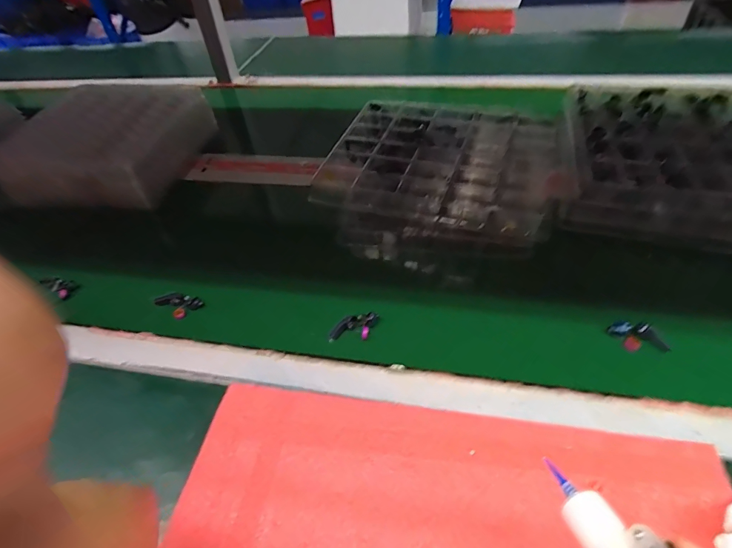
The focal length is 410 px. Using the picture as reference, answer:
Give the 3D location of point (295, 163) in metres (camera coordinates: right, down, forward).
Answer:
(-0.120, -0.188, 0.697)

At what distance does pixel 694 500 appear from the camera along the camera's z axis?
0.980 ft

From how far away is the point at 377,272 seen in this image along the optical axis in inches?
21.77

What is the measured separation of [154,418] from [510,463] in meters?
0.33

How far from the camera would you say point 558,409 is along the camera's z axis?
0.36 meters

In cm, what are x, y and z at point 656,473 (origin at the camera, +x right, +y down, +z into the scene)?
(22.1, 15.2, 31.2)

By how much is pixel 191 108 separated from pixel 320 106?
0.41 metres

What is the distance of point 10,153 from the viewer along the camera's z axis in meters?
0.68

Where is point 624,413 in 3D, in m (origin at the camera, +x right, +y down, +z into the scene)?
(0.222, 0.120, 0.351)

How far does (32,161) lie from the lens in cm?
72.0

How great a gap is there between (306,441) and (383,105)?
513mm

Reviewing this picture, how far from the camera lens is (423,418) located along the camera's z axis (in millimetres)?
362

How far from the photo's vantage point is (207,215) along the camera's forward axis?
3.988 ft

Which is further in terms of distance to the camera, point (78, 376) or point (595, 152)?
point (595, 152)

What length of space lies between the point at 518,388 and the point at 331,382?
17.7cm

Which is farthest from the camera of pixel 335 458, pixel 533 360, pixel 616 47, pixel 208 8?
pixel 616 47

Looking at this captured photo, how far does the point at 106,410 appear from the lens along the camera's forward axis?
0.41m

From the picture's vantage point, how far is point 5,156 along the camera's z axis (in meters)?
0.67

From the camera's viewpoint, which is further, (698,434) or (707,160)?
(707,160)

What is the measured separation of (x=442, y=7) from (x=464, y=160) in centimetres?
215.5

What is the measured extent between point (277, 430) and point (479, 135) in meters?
0.46

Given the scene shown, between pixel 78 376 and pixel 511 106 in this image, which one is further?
pixel 511 106

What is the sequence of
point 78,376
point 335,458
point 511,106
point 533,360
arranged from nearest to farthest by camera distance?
point 335,458, point 78,376, point 533,360, point 511,106
